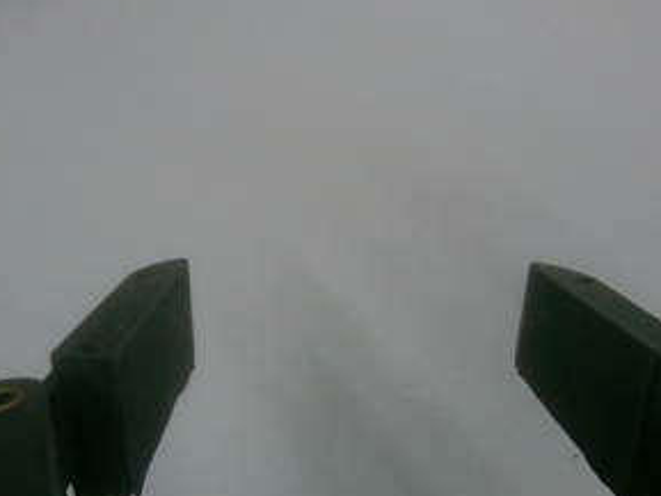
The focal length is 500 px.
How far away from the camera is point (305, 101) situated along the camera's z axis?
0.234 meters

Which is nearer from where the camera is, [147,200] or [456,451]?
[456,451]

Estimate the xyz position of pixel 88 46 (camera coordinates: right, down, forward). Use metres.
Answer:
(-0.124, -0.103, 0.250)

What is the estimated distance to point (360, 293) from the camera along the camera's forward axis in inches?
7.29

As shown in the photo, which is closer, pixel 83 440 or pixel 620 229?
pixel 83 440

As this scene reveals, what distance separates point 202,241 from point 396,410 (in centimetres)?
9.7

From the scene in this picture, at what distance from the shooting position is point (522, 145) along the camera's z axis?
22.3 centimetres

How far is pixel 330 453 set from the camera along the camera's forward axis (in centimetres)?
15.7

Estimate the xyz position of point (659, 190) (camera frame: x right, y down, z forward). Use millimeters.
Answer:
(137, -24, 212)

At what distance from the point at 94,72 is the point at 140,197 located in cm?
8.5

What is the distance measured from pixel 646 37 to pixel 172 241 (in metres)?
0.257

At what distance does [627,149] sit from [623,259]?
0.058 m

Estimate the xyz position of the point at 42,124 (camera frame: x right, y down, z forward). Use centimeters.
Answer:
(-13.3, -5.7, 22.3)

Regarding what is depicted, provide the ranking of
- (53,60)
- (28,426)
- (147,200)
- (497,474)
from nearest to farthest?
(28,426) < (497,474) < (147,200) < (53,60)

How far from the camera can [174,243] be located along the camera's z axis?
0.636 feet

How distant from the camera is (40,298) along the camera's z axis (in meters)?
0.180

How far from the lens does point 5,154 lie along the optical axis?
0.703 feet

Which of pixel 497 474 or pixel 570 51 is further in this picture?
pixel 570 51

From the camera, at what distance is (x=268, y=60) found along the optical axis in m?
0.248

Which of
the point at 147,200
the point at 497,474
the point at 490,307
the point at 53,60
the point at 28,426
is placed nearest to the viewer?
the point at 28,426

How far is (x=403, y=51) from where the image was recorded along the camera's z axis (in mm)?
253

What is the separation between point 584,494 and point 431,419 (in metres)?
0.050

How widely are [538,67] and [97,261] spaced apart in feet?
0.731
